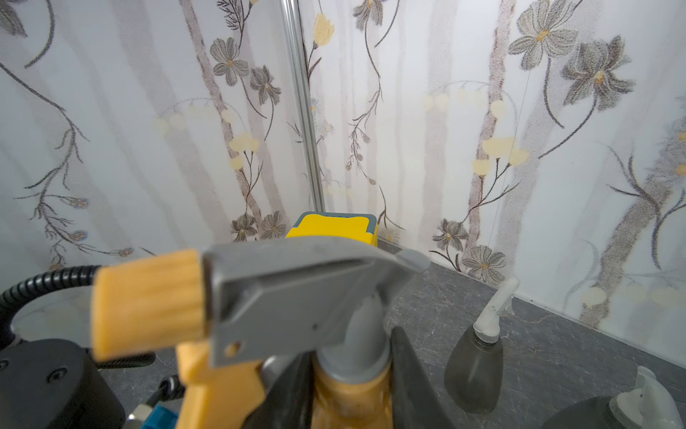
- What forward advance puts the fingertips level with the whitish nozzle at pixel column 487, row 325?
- 17.1cm.
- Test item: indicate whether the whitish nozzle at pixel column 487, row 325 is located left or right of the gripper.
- Right.
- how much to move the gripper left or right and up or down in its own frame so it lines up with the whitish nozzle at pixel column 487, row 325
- 19.0cm to the right; 19.6cm down.
